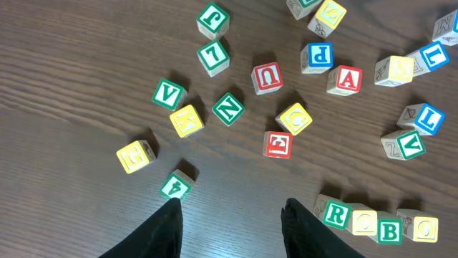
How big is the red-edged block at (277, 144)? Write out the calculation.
Physical span ~ 3.2 cm
Opposite edges: (264, 143), (291, 146)
Apparent span = sqrt((291 - 264)**2 + (146 - 143)**2) = 27 px
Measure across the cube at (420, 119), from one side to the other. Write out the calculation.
Physical span ~ 3.3 cm
Opposite edges: (416, 129), (428, 105)
Apparent span = sqrt((428 - 416)**2 + (129 - 105)**2) = 27 px
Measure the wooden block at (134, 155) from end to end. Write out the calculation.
Physical span ~ 3.6 cm
Opposite edges: (122, 163), (150, 147)
Apparent span = sqrt((150 - 122)**2 + (163 - 147)**2) = 32 px
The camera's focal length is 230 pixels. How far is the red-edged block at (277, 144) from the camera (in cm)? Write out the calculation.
Depth = focal length * physical span / apparent span = 230 * 3.2 / 27 = 27.3 cm
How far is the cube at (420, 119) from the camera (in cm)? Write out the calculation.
Depth = focal length * physical span / apparent span = 230 * 3.3 / 27 = 28.1 cm
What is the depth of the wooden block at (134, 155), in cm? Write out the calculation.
Depth = focal length * physical span / apparent span = 230 * 3.6 / 32 = 25.9 cm
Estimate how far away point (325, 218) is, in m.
0.277
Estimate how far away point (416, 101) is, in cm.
31.3
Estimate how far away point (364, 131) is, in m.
0.311
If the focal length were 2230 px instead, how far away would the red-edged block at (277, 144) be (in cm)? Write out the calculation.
Depth = focal length * physical span / apparent span = 2230 * 3.2 / 27 = 264.3 cm
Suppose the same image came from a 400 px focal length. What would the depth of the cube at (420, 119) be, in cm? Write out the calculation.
Depth = focal length * physical span / apparent span = 400 * 3.3 / 27 = 48.9 cm
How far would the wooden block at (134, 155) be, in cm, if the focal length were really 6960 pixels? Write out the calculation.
Depth = focal length * physical span / apparent span = 6960 * 3.6 / 32 = 783.0 cm
